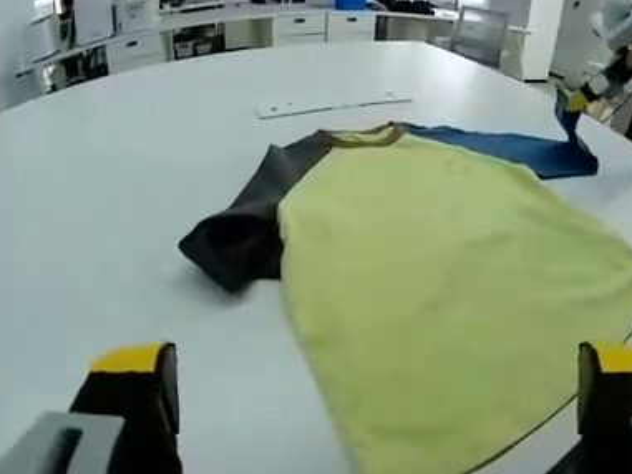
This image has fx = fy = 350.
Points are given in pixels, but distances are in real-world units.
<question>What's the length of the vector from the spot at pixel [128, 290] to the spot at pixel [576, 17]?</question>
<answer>5683 millimeters</answer>
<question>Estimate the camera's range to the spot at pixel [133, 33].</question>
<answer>Roughly 1762 millimeters from the viewpoint.</answer>
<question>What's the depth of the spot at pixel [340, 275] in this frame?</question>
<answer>297 millimeters from the camera.</answer>
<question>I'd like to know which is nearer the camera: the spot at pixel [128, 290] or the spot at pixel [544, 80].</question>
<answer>The spot at pixel [128, 290] is closer.</answer>
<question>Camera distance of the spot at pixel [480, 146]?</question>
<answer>It's roughly 474 millimeters from the lens.</answer>
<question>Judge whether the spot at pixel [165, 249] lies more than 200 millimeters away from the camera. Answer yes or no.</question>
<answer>yes</answer>
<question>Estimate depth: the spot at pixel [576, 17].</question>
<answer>Somewhere near 3181 millimeters.</answer>
